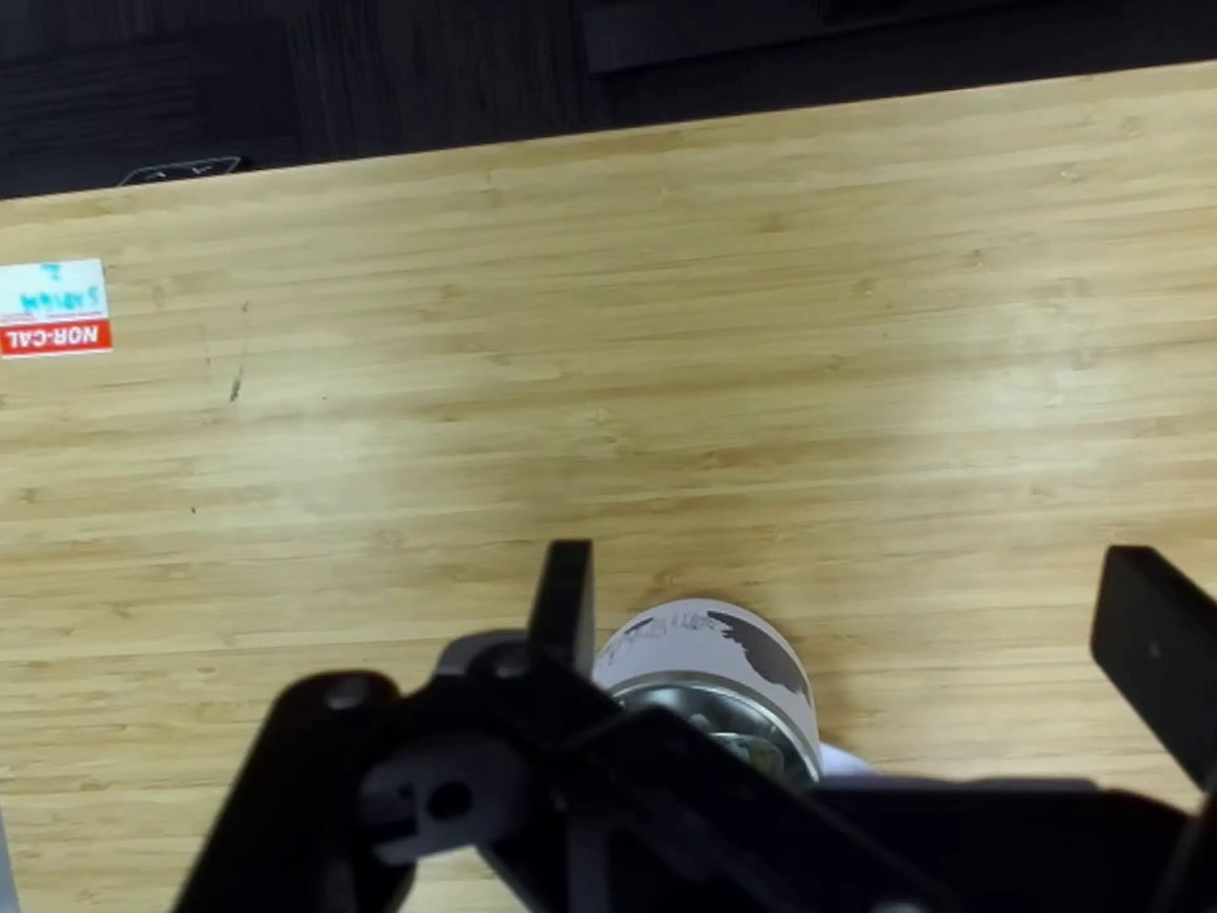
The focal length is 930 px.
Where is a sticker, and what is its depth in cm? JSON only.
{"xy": [48, 296], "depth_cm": 37.5}
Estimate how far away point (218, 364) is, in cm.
37.1
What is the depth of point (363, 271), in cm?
36.0
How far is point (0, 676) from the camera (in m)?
0.398
